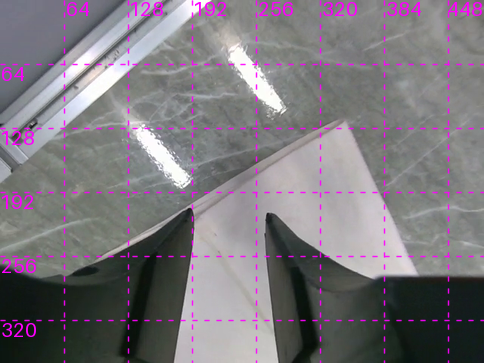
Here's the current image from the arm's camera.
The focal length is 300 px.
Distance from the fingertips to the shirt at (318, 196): 11.3 cm.
